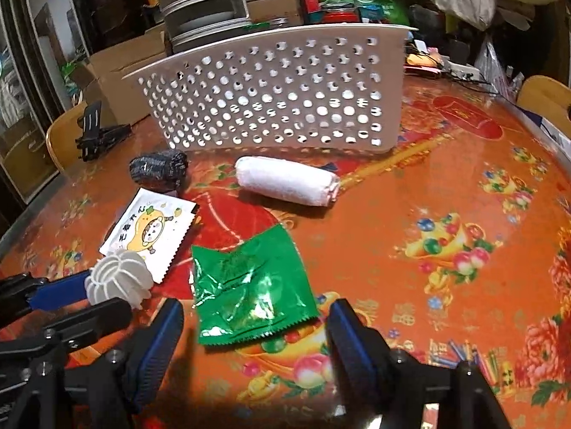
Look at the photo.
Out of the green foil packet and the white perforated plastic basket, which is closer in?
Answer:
The green foil packet.
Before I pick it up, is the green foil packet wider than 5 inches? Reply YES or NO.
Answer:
NO.
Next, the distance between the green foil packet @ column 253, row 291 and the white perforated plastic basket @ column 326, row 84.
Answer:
6.5 inches.
